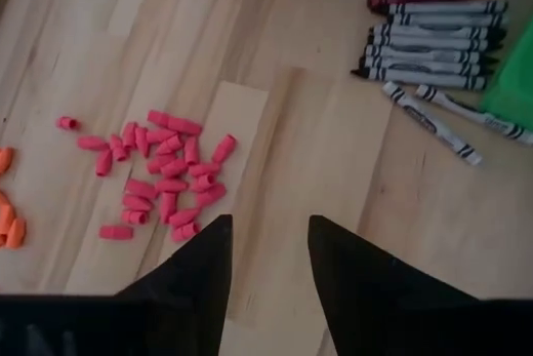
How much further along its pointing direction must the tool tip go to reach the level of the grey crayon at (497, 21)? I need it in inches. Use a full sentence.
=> Projected onto the approach axis, the distance from the fingertips to the grey crayon at (497, 21) comes to 6.4 in.
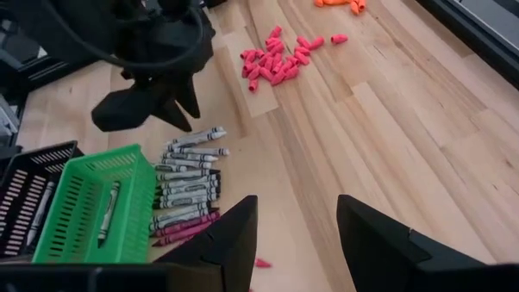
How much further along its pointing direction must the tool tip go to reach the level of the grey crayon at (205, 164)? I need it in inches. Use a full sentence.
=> Projected onto the approach axis, the distance from the fingertips to the grey crayon at (205, 164) comes to 9.5 in.
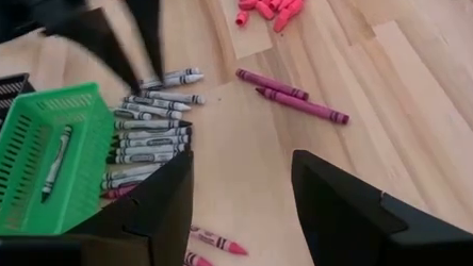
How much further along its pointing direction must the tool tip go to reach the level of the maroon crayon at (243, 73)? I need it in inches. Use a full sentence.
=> Projected onto the approach axis, the distance from the fingertips to the maroon crayon at (243, 73) comes to 9.9 in.
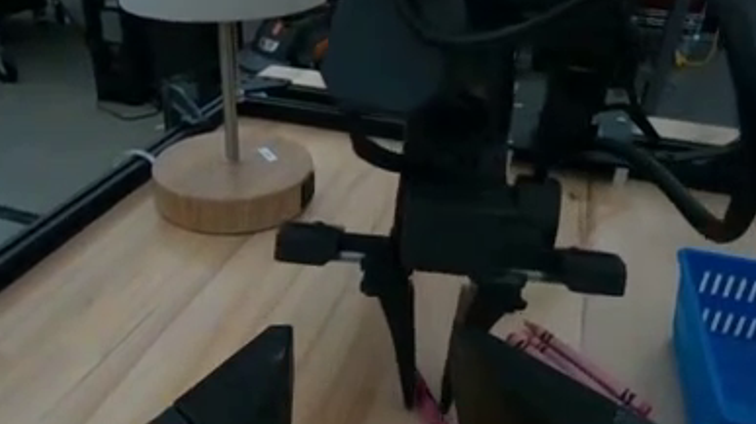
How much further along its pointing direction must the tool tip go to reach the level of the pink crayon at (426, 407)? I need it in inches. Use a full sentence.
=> Projected onto the approach axis, the distance from the fingertips to the pink crayon at (426, 407) comes to 8.3 in.
